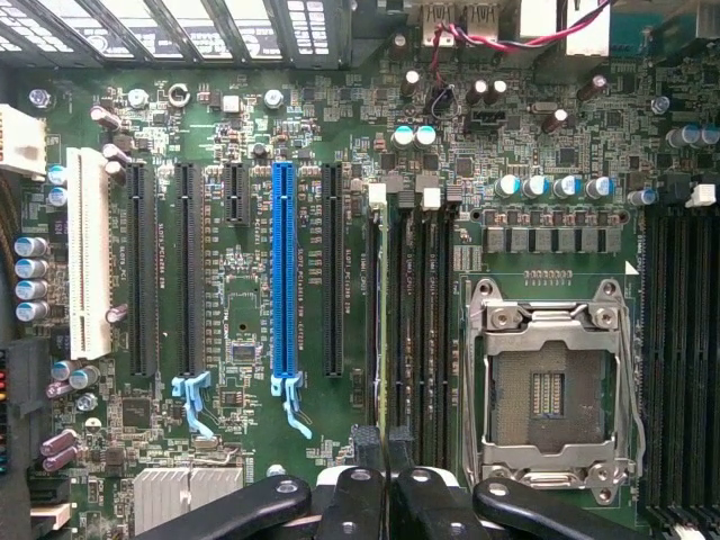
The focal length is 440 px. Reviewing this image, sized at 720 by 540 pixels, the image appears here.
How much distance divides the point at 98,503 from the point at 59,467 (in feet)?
0.082

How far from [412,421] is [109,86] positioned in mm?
198

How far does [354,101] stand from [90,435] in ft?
0.621

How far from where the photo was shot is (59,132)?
0.626 feet

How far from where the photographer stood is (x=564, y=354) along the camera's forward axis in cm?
19.7

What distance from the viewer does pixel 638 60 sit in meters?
0.196

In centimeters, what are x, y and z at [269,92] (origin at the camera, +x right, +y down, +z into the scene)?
(-3.9, -7.9, 19.2)

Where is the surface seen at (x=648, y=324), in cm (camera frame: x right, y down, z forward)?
(13.2, 2.2, 19.9)

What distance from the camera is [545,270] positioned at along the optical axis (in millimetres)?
198

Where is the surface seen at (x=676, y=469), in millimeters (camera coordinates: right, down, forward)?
(145, 89, 200)

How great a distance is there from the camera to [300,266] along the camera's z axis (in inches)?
7.70

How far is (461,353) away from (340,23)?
141 mm

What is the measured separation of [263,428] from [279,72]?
6.20 inches

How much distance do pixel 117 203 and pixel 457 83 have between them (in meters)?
0.157

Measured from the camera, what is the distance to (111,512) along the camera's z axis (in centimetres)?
19.7

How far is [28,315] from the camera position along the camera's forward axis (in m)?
0.185

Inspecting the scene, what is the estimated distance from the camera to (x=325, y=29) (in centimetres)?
16.1

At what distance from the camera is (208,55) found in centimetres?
18.1
